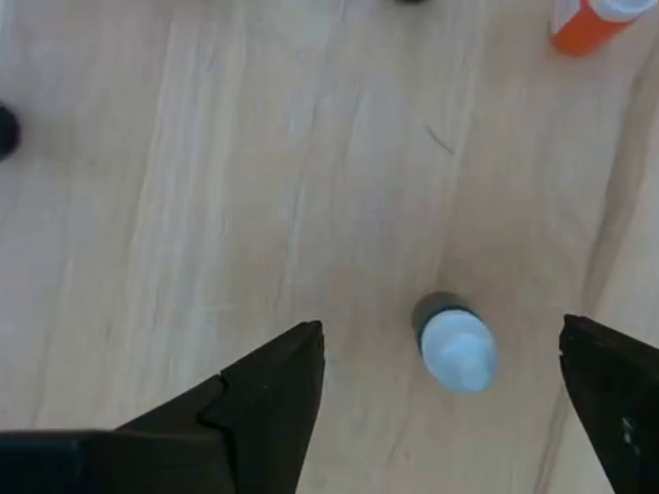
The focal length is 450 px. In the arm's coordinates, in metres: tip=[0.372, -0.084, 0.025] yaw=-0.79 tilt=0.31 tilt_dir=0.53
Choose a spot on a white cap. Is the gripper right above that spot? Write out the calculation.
White cap: at (456, 347)
Spot straight below the gripper: (439, 329)
Error right in the image ≈ 0.004 m
Error up in the image ≈ -0.002 m
Image right, in the arm's axes = (cos(yaw), sin(yaw)) = (cos(-0.79), sin(-0.79)) = (0.704, -0.710)
Image up, in the arm's axes = (-sin(yaw), cos(yaw)) = (0.710, 0.704)
Move = error right × image right + error up × image up = 0.004 × (0.704, -0.710) + (-0.002) × (0.710, 0.704) = (0.001, -0.004) m
Target = tip + move = (0.372, -0.084) + (0.001, -0.004) = (0.373, -0.088) m
Length of the move = √(0.001² + (-0.004)²) = 0.004 m
Lined up (within 0.02 m)? 0.004 < 0.02, so yes
